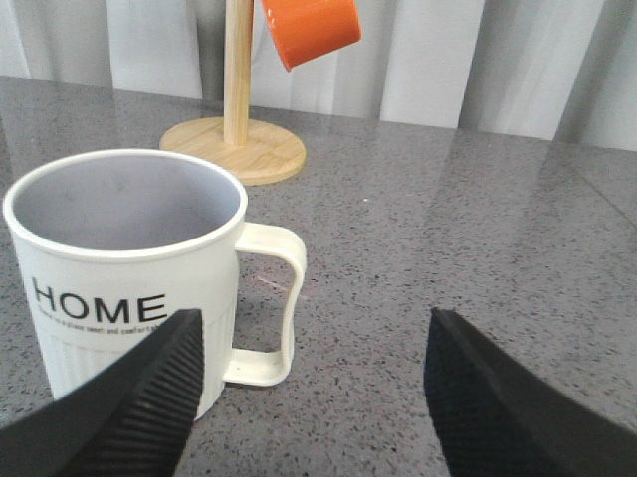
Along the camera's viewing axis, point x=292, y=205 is 0.388 m out.
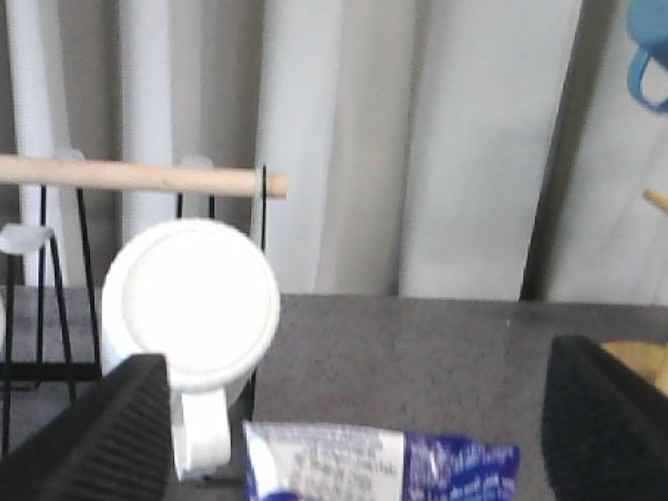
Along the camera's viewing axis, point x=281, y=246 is 0.608 m out.
